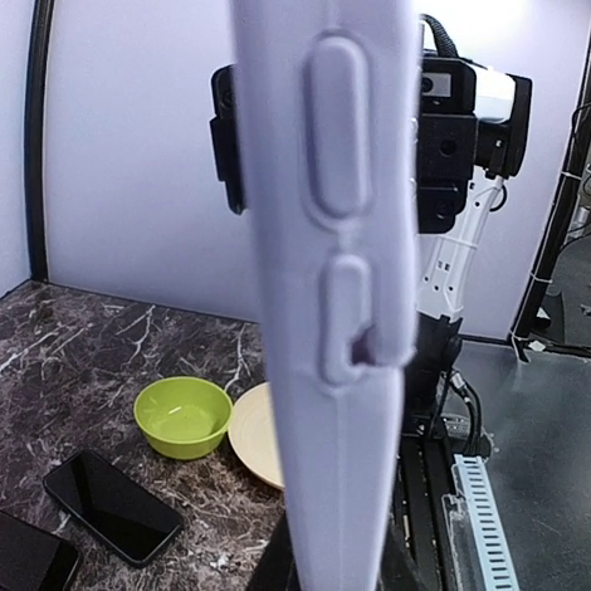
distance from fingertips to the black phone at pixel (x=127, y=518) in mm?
360 millimetres
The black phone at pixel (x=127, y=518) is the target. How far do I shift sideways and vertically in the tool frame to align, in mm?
195 millimetres left, 254 millimetres down
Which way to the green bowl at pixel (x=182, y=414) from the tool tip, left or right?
Left
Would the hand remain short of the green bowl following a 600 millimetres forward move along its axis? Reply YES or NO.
NO
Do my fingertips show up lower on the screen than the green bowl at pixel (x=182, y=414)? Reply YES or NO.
YES
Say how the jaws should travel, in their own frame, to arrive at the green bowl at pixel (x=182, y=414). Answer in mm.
177 millimetres left, 247 millimetres down, 323 millimetres forward
